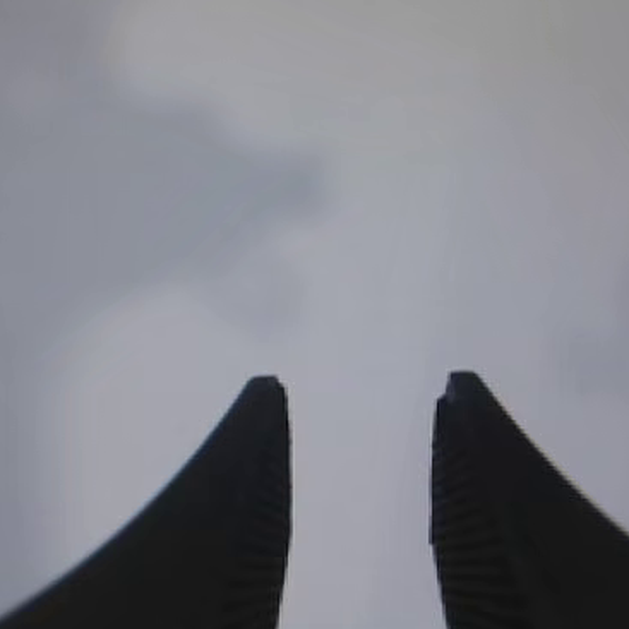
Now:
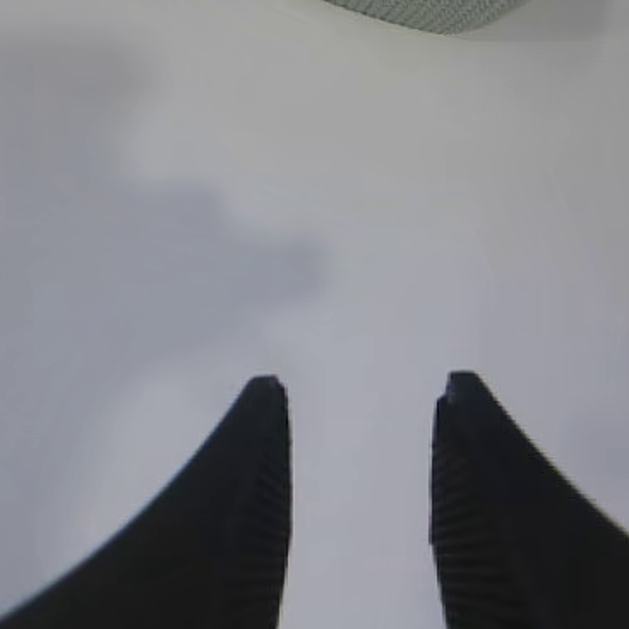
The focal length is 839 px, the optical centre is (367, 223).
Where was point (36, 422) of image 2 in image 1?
[21, 279]
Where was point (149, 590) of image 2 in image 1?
on the gripper
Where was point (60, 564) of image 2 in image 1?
[52, 420]
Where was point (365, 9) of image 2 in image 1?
out of view
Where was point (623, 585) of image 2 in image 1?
on the gripper
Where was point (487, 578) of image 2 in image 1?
on the gripper
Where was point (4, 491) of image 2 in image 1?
out of view
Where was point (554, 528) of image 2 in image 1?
on the gripper
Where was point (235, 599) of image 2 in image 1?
on the gripper
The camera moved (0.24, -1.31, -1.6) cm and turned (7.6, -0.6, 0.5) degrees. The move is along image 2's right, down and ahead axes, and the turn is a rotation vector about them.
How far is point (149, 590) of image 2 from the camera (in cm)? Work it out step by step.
Match in image 1: it moves with the camera, so can't triangulate
Depth ≈ 6.9 cm
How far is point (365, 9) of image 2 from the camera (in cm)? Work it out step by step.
Match in image 1: out of view, so can't triangulate
Depth ≈ 39.7 cm
